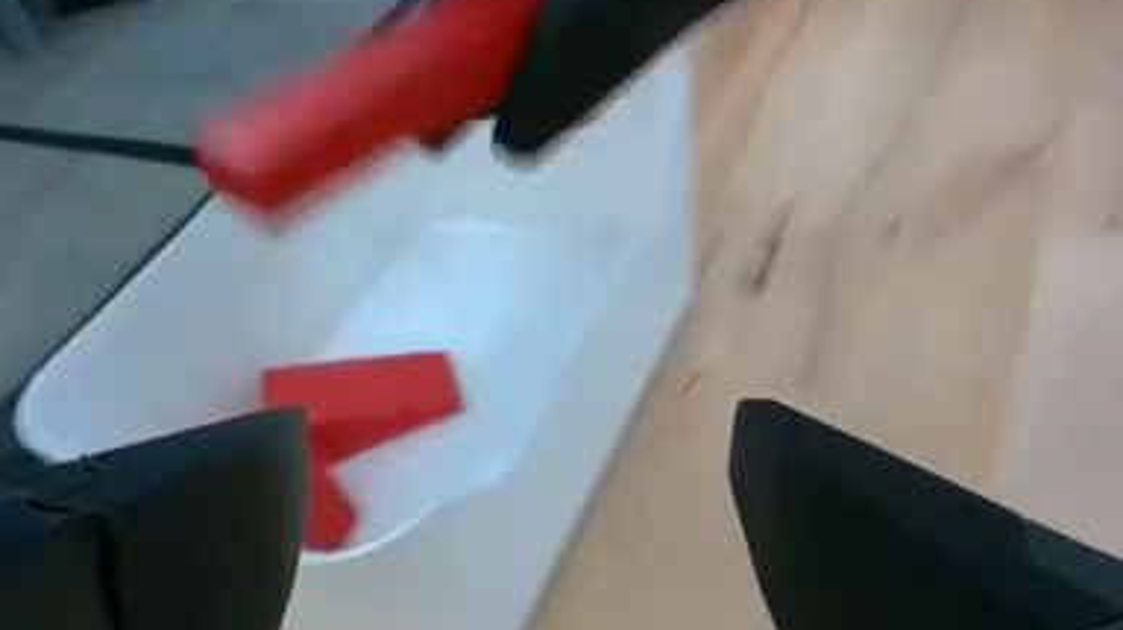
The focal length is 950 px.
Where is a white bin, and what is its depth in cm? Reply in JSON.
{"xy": [482, 259], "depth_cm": 37.8}
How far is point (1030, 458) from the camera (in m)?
0.25
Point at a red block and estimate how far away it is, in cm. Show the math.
Position in the image: (370, 399)
Edges: (357, 358), (367, 446)
Apparent size = sqrt((367 - 357)**2 + (446 - 358)**2) = 89 px
True size ~ 2.9 cm
Distance from the camera = focal length * true size / apparent size = 950 * 2.9 / 89 = 31.0 cm
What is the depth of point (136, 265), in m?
2.08
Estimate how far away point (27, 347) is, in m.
2.01
